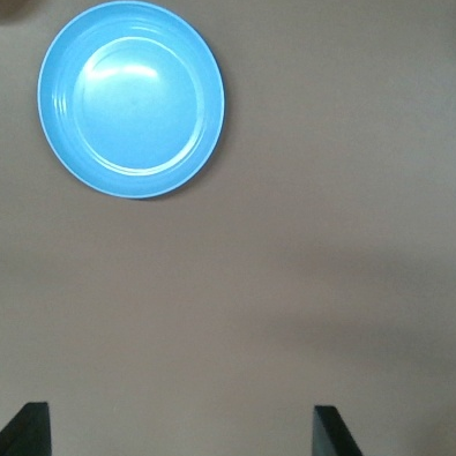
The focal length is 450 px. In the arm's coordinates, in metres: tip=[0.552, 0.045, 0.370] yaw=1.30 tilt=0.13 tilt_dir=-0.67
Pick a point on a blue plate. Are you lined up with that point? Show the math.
Blue plate: at (131, 98)
Where the gripper would land: (218, 230)
Gap right in the picture ≈ -0.095 m
Gap up in the picture ≈ 0.148 m
Picture right, in the arm's axes = (cos(yaw), sin(yaw)) = (cos(1.30), sin(1.30)) = (0.267, 0.964)
Picture up, in the arm's axes = (-sin(yaw), cos(yaw)) = (-0.964, 0.267)
Move = gap right × picture right + gap up × picture up = -0.095 × (0.267, 0.964) + 0.148 × (-0.964, 0.267) = (-0.168, -0.052) m
New position = tip + move = (0.552, 0.045) + (-0.168, -0.052) = (0.384, -0.007) m
Distance to move = √((-0.168)² + (-0.052)²) = 0.176 m
Lined up (within 0.02 m)? 0.176 ≥ 0.02, so no
